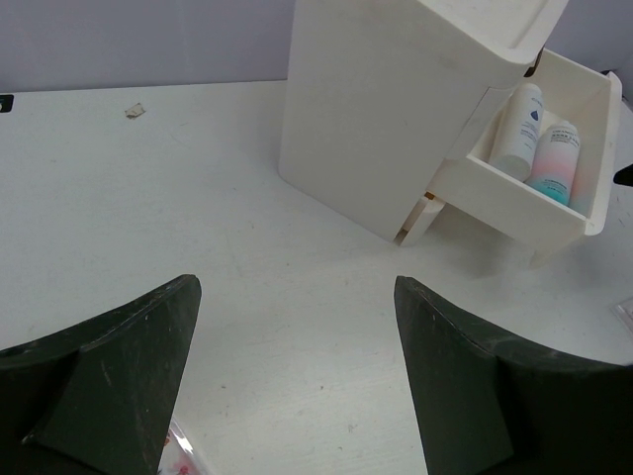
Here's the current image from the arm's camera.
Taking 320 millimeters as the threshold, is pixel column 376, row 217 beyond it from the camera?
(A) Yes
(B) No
(A)
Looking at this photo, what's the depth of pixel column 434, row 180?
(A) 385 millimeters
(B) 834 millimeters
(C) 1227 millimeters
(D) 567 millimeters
(A)
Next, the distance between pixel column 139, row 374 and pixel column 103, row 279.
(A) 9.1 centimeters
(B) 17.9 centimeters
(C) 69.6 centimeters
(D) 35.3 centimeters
(D)
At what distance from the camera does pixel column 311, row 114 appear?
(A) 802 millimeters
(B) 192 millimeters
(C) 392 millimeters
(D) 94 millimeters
(C)
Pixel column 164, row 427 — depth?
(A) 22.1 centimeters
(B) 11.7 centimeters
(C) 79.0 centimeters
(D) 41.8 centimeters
(B)
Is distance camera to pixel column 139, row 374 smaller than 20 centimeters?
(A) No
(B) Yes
(B)
